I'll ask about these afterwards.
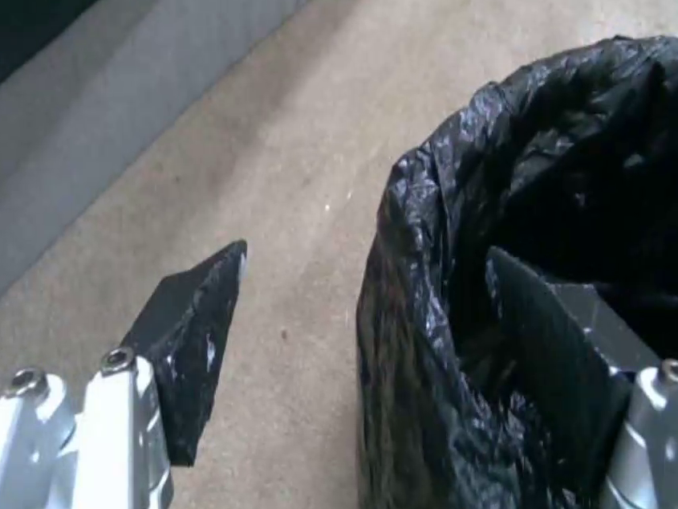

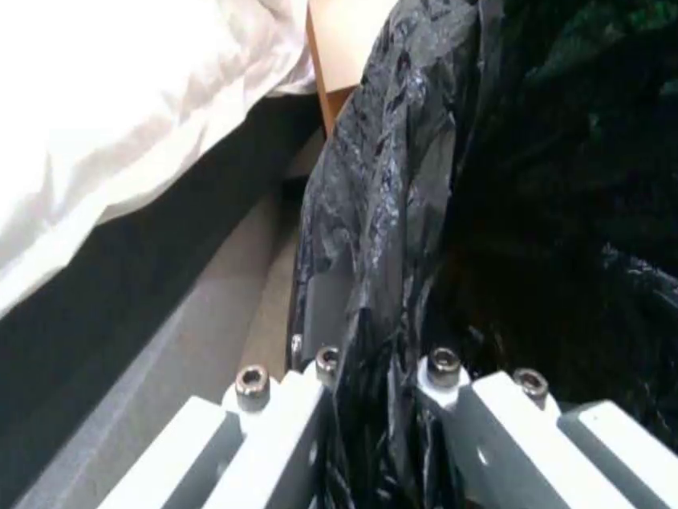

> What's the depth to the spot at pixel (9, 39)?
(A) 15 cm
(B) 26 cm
B
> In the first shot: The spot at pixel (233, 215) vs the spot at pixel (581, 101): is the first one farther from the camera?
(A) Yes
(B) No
A
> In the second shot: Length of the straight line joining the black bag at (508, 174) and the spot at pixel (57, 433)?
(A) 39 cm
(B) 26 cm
A
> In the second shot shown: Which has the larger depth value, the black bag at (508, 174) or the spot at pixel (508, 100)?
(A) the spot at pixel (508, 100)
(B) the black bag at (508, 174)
B
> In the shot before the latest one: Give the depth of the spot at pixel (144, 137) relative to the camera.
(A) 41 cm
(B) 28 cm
A
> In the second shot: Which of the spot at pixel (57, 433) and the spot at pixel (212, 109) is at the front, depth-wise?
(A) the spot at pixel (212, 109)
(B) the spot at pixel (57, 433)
B
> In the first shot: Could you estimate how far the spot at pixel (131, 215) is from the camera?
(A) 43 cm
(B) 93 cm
A
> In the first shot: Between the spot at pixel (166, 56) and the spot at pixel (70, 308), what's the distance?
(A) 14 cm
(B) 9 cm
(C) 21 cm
C
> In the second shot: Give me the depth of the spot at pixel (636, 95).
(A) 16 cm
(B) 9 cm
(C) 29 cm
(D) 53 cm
A
